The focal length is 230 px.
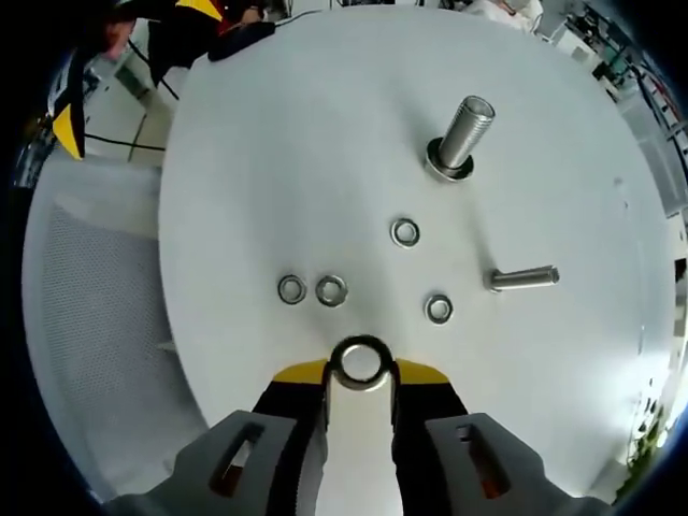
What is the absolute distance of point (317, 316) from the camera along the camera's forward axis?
0.452ft

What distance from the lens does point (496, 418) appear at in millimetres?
120

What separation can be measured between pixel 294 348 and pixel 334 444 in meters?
0.079

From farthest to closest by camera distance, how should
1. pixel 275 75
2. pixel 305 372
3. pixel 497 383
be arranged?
pixel 275 75 → pixel 497 383 → pixel 305 372

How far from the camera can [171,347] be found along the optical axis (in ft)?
0.485

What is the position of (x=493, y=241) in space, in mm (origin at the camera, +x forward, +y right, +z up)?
(138, 100, 15)

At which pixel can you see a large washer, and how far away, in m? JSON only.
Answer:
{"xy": [362, 360], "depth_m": 0.132}

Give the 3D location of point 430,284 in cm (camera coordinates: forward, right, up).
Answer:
(13.7, 4.9, -1.3)

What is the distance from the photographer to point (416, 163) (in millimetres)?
148

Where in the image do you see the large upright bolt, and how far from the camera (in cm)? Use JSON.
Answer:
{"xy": [462, 131], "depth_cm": 9.8}

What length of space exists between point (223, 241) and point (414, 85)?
21.5 centimetres

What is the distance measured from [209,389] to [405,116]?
270mm

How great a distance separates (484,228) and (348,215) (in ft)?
0.312

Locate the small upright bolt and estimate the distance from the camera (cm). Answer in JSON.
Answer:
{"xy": [526, 277], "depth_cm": 9.6}

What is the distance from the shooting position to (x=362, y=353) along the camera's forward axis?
0.133 meters

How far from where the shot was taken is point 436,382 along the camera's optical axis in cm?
8.0

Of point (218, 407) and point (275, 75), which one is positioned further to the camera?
point (275, 75)

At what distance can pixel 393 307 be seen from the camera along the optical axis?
5.37 inches

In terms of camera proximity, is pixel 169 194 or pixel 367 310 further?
pixel 169 194

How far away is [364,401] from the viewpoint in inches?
5.08
